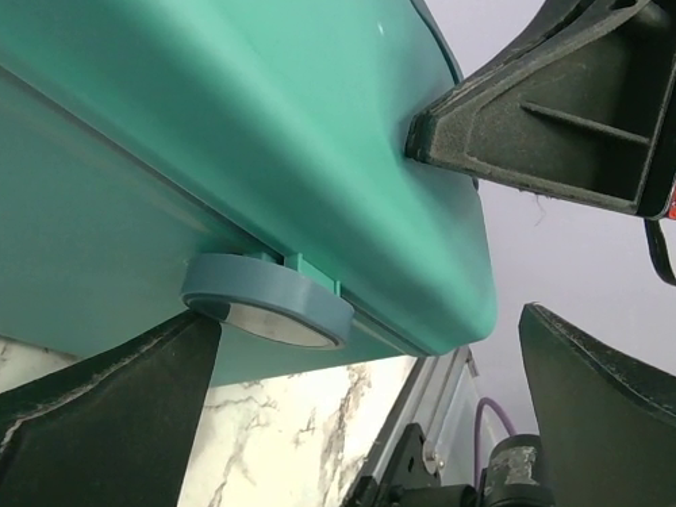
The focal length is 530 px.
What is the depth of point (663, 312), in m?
0.599
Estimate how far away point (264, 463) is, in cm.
29.4
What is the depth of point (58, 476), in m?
0.078
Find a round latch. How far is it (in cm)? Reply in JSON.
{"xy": [250, 294], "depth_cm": 11.4}
